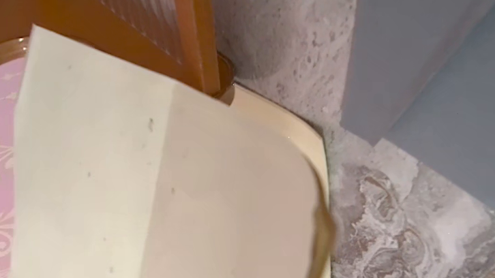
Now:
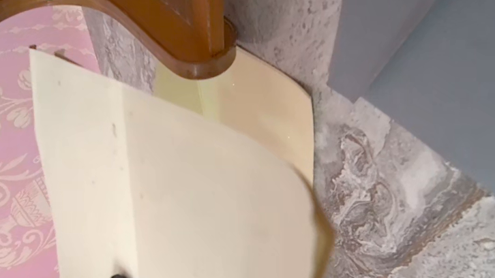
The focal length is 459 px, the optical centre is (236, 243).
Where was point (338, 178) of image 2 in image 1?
[358, 223]
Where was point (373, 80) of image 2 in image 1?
[398, 118]
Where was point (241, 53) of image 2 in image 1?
[240, 91]
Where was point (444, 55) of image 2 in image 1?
[484, 90]
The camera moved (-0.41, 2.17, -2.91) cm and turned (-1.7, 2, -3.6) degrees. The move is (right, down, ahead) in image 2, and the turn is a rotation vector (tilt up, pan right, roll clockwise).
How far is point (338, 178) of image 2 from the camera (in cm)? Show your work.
Match in image 1: (358, 223)
Lens distortion: small, but non-square pixels can throw off triangulation
Depth ≈ 25.9 cm
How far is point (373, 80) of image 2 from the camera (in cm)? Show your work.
Match in image 1: (398, 118)
Lens distortion: small, but non-square pixels can throw off triangulation
Depth ≈ 19.8 cm
